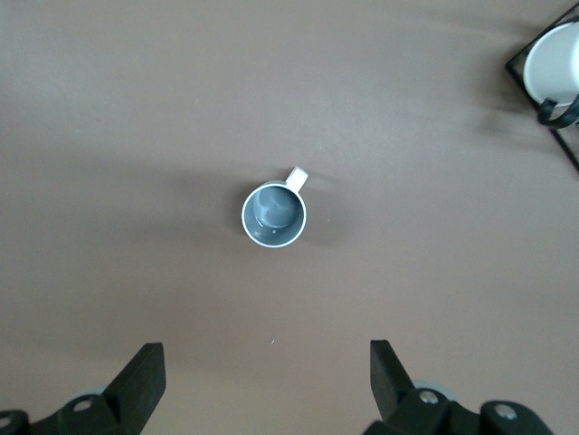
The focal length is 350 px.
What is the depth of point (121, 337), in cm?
57.4
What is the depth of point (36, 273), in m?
0.55
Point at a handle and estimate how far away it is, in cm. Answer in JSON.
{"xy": [298, 176], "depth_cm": 48.4}
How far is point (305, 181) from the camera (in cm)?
52.1
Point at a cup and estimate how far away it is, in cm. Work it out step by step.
Position in the image: (552, 63)
Opposite edges: (550, 30), (550, 127)
Size in the image = 127 - 30 = 97 px
Physical size ≈ 11.6 cm
Distance from the camera = focal length · physical size / size in the image = 350 · 11.6 / 97 = 41.9 cm
